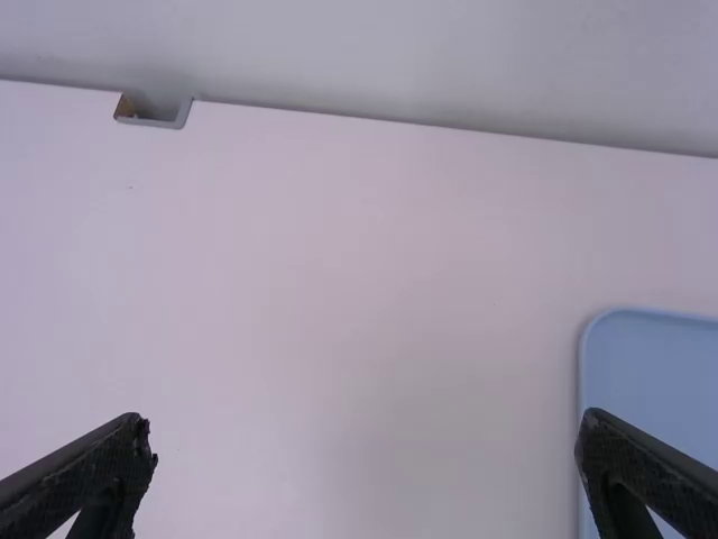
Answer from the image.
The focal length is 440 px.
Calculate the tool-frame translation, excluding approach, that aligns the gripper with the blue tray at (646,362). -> 19.2 centimeters to the right, 10.9 centimeters down
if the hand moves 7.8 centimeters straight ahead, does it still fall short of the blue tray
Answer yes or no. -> yes
